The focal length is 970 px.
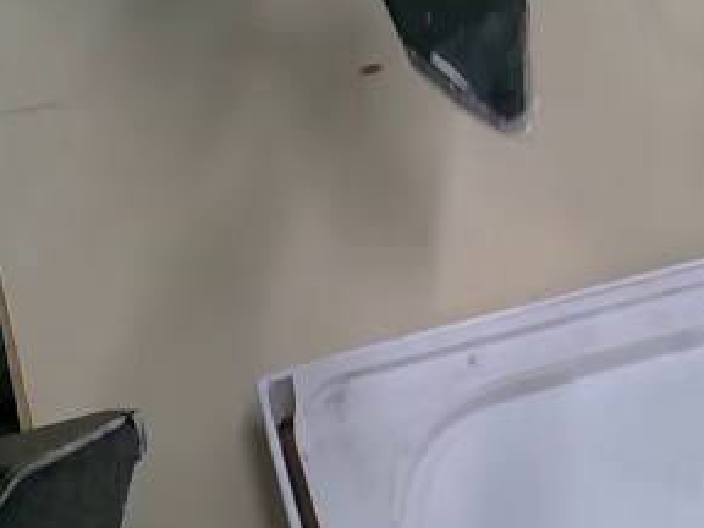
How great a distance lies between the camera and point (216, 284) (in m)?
0.268

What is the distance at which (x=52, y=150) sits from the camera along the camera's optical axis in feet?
1.024

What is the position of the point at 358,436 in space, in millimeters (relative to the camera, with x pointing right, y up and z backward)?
(2, -41, -228)

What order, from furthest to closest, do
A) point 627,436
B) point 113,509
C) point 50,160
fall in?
point 50,160, point 627,436, point 113,509

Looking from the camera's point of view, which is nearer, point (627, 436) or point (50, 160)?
point (627, 436)

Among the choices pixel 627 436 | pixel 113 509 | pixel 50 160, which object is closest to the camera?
pixel 113 509

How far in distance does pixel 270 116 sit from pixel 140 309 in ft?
0.261

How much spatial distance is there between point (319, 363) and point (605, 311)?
0.244 ft

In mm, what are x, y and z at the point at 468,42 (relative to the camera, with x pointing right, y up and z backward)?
(23, 43, -195)

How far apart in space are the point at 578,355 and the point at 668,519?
48 mm

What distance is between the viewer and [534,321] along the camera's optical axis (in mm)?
241

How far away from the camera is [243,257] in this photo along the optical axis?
0.898 ft

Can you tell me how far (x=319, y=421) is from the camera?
23.1 cm

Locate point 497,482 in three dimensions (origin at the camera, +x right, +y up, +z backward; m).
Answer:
(0.033, -0.050, -0.215)

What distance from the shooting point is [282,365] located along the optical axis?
0.247 meters

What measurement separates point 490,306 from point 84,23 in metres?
0.190

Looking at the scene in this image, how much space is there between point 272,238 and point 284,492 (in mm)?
85

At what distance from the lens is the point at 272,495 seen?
22.3 centimetres

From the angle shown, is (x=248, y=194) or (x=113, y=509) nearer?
(x=113, y=509)

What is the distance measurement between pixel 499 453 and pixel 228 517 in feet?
0.211

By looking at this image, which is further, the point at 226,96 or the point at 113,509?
the point at 226,96

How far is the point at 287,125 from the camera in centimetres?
30.6

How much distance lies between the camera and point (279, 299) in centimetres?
26.2
